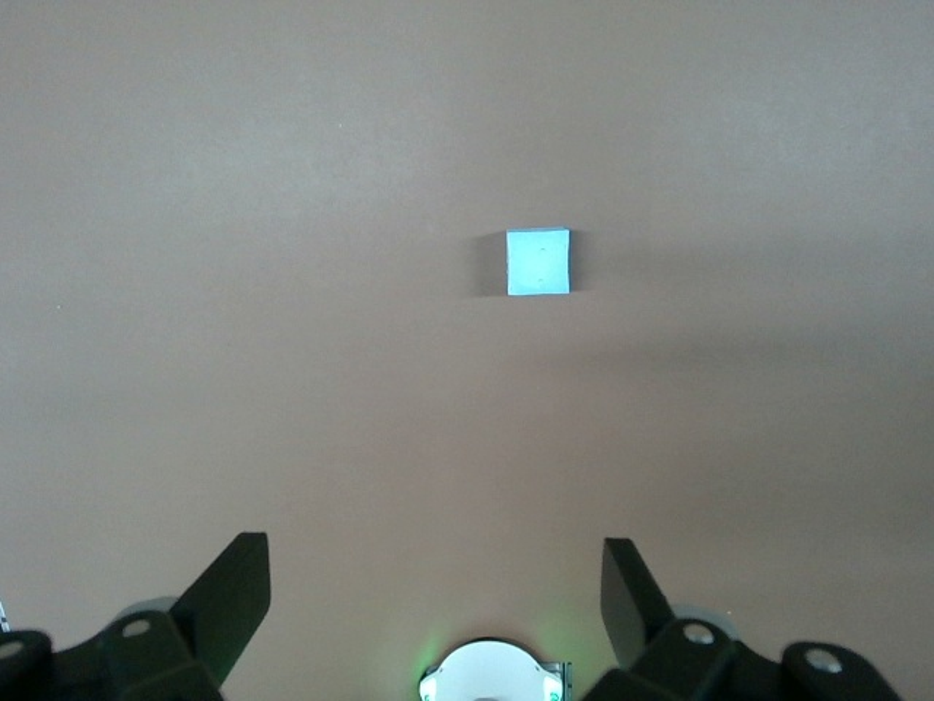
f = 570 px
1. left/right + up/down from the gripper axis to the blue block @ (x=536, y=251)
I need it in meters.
0.072 m to the right, then 0.129 m up.
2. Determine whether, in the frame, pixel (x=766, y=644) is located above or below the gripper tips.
Below.
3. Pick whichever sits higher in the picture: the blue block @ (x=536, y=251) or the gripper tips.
The blue block @ (x=536, y=251).
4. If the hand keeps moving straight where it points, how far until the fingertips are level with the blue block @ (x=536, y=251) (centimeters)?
About 39.2 cm.
